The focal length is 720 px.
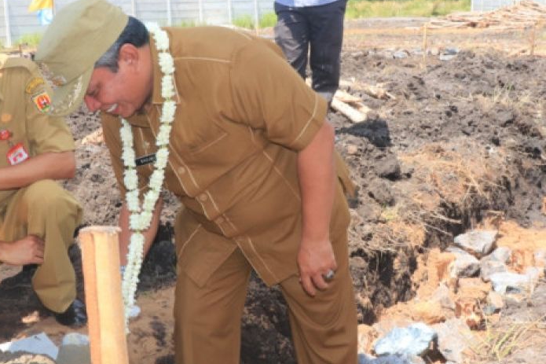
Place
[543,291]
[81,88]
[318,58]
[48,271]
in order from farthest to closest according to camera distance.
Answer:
1. [318,58]
2. [543,291]
3. [48,271]
4. [81,88]

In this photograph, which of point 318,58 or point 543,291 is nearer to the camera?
point 543,291

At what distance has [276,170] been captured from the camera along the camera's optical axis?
2.80 meters

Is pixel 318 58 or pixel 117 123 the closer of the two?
pixel 117 123

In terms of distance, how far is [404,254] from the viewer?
5172 millimetres

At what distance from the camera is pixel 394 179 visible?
6.03m

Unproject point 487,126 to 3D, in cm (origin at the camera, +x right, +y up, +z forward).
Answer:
(219, 57, 742)

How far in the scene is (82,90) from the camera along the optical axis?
2.23 m

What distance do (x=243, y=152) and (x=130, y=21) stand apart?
65cm

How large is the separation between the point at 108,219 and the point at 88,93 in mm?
2719

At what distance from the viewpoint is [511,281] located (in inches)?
198

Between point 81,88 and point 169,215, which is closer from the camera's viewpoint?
point 81,88

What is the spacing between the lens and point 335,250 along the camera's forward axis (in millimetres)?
2971

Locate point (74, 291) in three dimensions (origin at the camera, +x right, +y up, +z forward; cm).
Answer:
(-99, -54, 357)

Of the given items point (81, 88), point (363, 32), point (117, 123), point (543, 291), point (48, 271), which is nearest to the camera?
point (81, 88)

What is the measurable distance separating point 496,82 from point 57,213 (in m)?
6.98

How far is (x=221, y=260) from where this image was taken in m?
2.95

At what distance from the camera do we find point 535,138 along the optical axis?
7.55 meters

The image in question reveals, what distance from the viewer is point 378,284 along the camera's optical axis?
195 inches

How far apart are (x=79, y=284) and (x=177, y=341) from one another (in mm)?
1360

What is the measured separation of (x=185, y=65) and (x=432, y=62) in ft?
34.7

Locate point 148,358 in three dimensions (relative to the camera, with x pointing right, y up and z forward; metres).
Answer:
(-0.62, -0.87, 3.57)

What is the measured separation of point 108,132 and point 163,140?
1.42ft
